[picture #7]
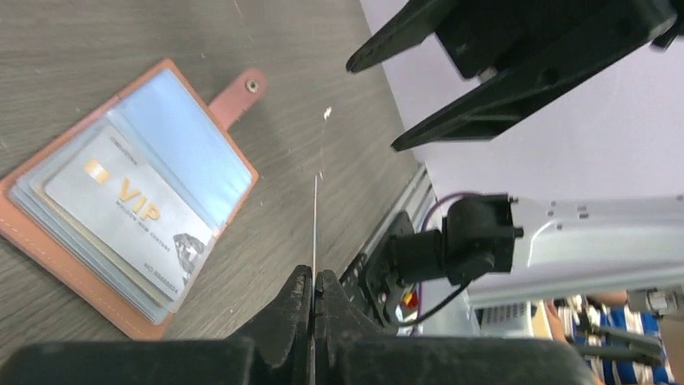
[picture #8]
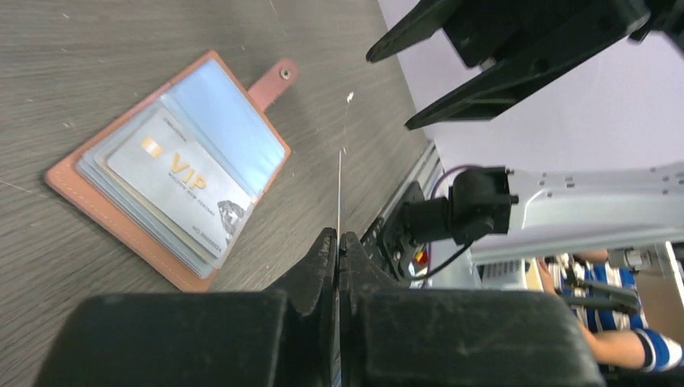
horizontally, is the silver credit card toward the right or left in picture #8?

left

